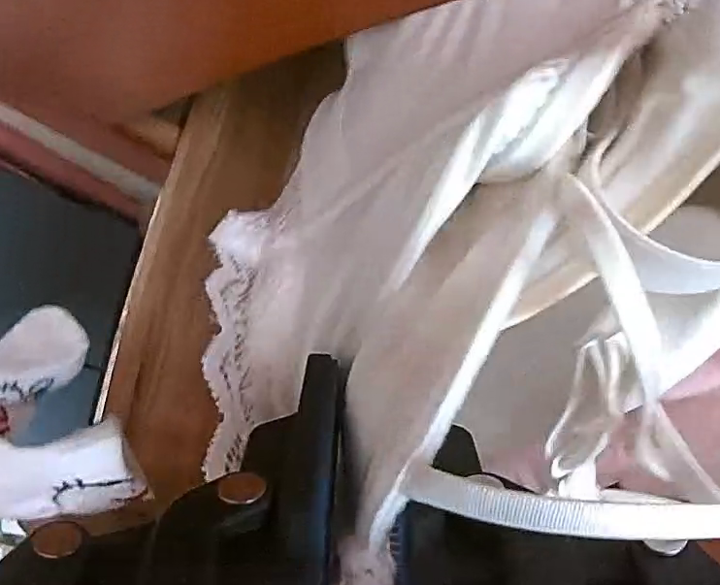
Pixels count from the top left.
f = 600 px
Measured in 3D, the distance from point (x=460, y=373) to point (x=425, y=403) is seven millimetres.
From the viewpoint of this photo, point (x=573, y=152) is one hundred fifteen millimetres away.
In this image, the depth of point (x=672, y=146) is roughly ninety-six millimetres.
